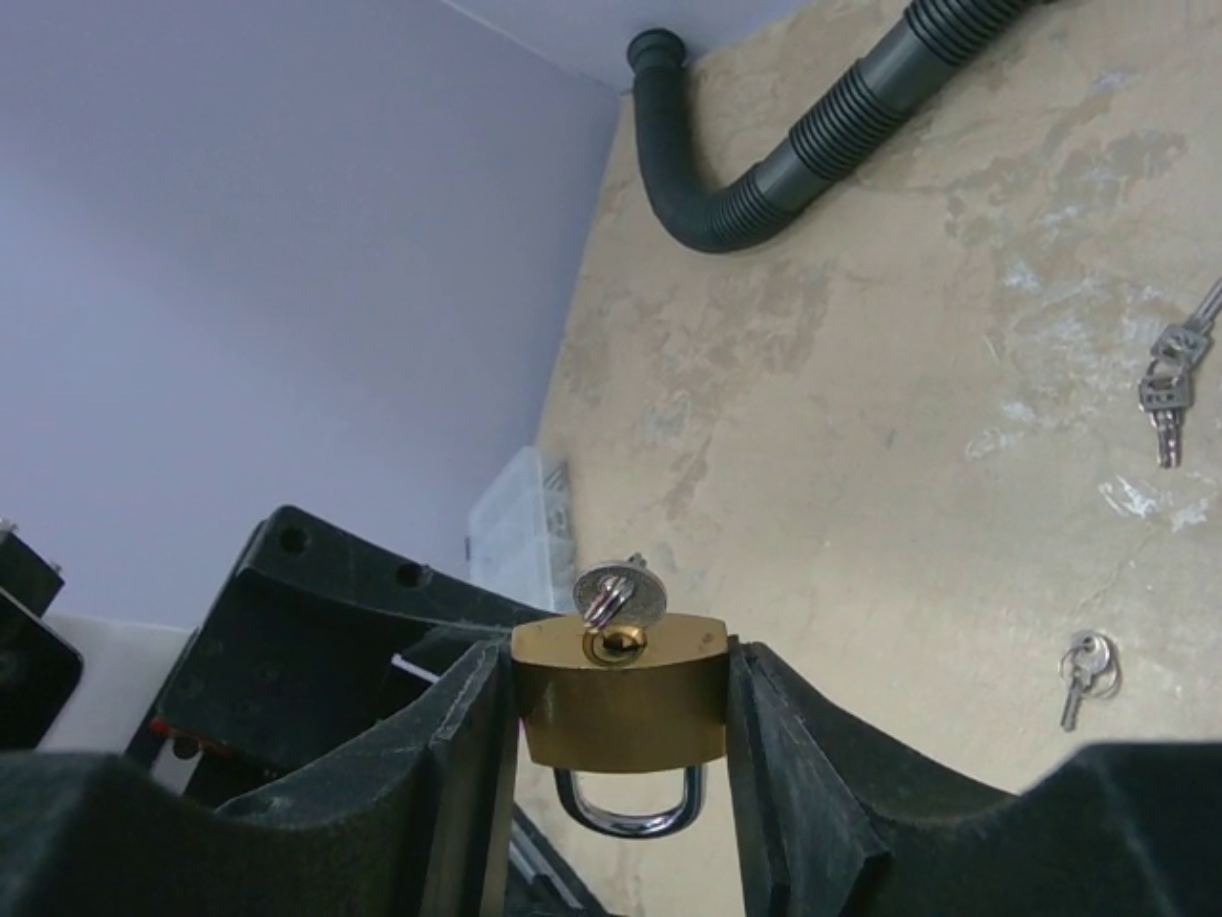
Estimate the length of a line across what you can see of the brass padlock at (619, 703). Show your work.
True size ~ 2.3 cm
Endpoints: (619, 625), (619, 772)
Size in pixels = 772 - 625 = 147 px
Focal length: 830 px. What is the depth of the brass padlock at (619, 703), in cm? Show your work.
Distance = focal length * true size / size in pixels = 830 * 2.3 / 147 = 13.0 cm
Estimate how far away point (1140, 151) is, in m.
0.39
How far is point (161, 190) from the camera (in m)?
0.71
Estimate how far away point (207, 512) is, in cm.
76.2
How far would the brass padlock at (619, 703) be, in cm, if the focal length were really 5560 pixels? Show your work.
Distance = focal length * true size / size in pixels = 5560 * 2.3 / 147 = 87.0 cm
